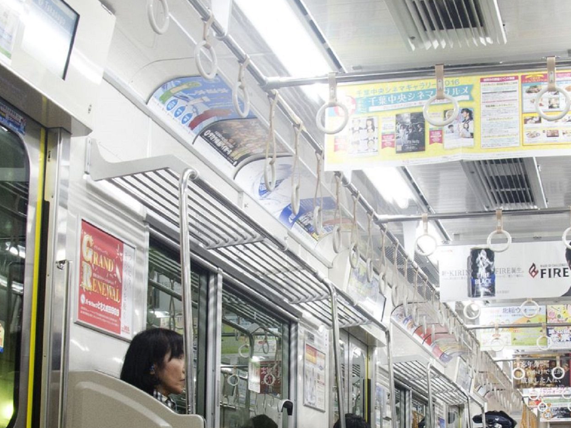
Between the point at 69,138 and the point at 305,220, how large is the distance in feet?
13.8

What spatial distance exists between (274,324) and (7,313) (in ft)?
14.6

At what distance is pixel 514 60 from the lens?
23.0 feet

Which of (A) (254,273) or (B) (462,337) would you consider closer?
(A) (254,273)

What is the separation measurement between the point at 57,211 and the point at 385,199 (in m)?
6.25

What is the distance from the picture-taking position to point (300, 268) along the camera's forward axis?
6.98 m

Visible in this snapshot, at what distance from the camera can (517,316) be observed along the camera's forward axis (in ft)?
47.8

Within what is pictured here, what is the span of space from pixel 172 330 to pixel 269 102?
278cm

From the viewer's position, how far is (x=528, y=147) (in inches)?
250

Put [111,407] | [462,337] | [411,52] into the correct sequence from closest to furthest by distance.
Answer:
[111,407], [411,52], [462,337]

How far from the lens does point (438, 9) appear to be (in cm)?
629

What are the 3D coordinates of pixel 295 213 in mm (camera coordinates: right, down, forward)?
(67, -3, 6836)

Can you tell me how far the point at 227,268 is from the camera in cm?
704

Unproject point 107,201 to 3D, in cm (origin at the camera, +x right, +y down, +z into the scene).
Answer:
(-85, -6, 504)

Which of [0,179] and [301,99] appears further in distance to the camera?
[301,99]

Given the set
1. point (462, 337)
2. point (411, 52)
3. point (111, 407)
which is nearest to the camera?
point (111, 407)

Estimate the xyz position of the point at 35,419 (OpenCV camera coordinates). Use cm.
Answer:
(-100, 82, 417)

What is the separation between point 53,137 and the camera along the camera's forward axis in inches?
180

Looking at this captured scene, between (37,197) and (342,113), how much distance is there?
2.49m

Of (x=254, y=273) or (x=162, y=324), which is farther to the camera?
(x=254, y=273)

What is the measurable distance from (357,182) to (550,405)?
16535mm

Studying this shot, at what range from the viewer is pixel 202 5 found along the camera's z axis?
4848 millimetres

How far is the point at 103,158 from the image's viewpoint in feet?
16.8
